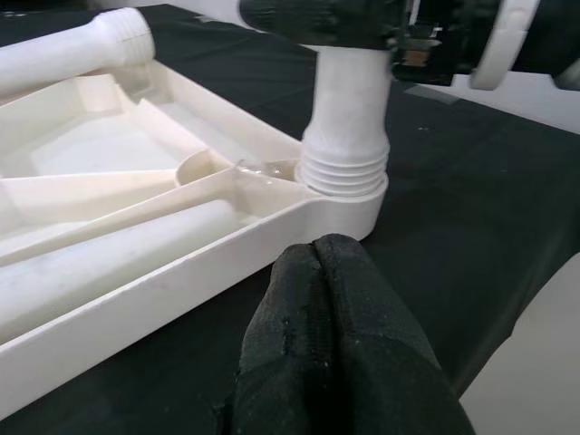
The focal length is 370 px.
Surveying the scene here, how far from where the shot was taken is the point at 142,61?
387mm

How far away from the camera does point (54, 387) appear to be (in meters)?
0.174

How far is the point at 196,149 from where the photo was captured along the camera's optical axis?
0.284 m

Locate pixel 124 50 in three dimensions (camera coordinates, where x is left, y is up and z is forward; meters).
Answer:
(0.170, 0.170, 0.366)

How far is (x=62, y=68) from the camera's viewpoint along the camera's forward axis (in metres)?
0.339

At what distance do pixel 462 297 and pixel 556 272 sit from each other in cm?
8.8

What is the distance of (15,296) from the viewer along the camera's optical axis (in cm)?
16.4

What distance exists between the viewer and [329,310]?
0.226ft

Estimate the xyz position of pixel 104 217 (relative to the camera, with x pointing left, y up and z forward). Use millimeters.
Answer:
(105, 0, 202)

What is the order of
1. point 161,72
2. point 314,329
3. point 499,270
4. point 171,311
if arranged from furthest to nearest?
point 161,72
point 499,270
point 171,311
point 314,329

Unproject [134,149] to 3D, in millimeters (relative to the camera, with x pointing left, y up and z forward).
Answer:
(146, 64, 336)

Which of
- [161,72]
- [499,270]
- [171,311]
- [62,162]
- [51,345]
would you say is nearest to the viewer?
[51,345]

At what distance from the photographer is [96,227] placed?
0.200m

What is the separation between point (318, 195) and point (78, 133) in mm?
269

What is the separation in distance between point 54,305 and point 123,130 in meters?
0.237

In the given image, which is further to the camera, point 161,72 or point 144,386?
point 161,72

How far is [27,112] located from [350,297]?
0.375 metres

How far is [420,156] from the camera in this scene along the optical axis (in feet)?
1.148

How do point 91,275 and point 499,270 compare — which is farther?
point 499,270

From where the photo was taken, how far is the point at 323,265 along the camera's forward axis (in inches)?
3.22

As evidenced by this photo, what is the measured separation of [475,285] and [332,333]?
0.657 feet

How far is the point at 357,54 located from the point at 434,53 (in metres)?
0.037

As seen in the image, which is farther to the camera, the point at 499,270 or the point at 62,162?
the point at 62,162
